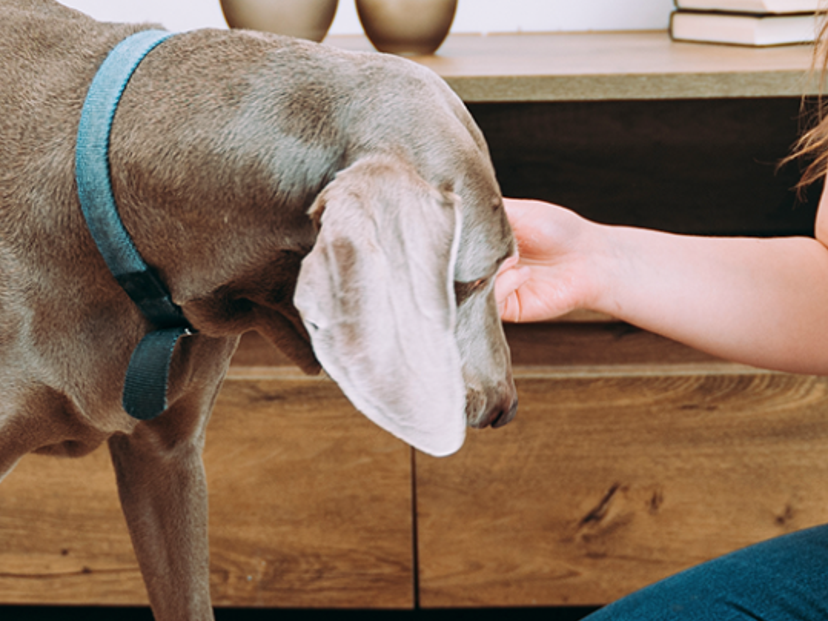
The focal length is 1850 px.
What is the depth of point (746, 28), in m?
2.05
